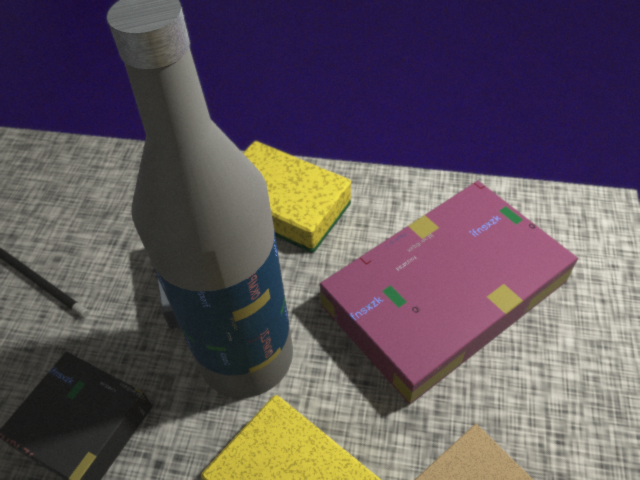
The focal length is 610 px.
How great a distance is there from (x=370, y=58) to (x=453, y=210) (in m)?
1.835

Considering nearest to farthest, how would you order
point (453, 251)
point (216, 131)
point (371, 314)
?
point (216, 131) < point (371, 314) < point (453, 251)

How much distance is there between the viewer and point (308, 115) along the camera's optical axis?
6.754 feet

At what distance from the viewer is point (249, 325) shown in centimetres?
38.4

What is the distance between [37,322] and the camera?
51.1cm

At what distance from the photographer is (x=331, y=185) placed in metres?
0.548

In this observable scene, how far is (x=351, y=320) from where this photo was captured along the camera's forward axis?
464 millimetres

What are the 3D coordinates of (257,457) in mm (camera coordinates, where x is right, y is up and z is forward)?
(-42, -145, 403)

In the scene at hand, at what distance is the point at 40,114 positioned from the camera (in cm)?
211.9

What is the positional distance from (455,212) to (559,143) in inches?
62.03

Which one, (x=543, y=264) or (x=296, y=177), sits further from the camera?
(x=296, y=177)

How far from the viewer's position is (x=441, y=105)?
206.2cm

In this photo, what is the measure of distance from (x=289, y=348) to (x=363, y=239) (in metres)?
0.137

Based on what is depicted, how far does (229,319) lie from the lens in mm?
370

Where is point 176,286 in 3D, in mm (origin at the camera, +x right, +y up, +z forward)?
(-82, -27, 346)

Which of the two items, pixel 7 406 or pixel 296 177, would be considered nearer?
pixel 7 406

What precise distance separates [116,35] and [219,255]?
12.2cm
